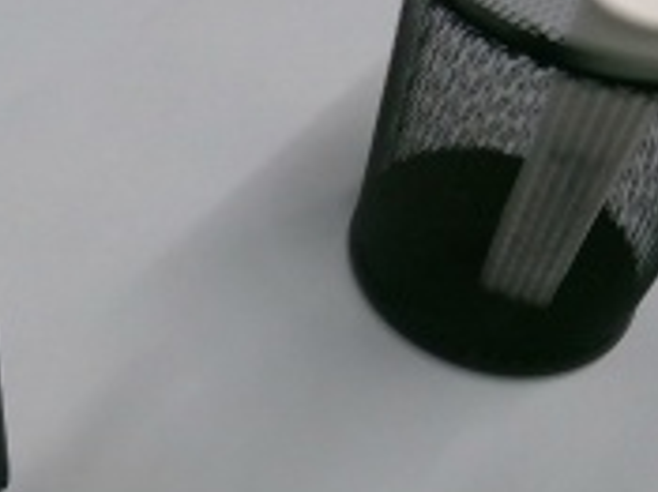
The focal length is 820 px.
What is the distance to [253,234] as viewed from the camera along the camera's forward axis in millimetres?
241

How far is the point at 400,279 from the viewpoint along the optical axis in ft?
0.690

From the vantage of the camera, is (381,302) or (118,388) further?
(381,302)

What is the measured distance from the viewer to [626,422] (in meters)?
0.212

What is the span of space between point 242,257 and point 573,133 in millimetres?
108

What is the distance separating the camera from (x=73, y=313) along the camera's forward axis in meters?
0.215

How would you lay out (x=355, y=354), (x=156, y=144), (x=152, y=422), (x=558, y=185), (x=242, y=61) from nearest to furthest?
(x=558, y=185) < (x=152, y=422) < (x=355, y=354) < (x=156, y=144) < (x=242, y=61)

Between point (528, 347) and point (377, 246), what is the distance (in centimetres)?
4.6

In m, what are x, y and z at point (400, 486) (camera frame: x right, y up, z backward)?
(0.017, -0.057, -0.193)

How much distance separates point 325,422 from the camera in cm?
20.2

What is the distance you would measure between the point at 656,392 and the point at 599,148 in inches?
3.64

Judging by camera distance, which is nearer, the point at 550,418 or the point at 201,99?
the point at 550,418

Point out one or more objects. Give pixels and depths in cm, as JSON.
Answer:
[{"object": "white cylinder", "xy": [603, 107], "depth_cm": 15.0}]

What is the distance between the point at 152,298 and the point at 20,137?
0.079 metres

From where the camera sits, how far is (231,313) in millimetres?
221

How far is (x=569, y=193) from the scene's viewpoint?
168 mm

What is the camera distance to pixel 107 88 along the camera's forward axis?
0.278 meters

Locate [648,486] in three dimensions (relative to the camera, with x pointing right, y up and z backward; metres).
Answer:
(0.078, -0.059, -0.201)
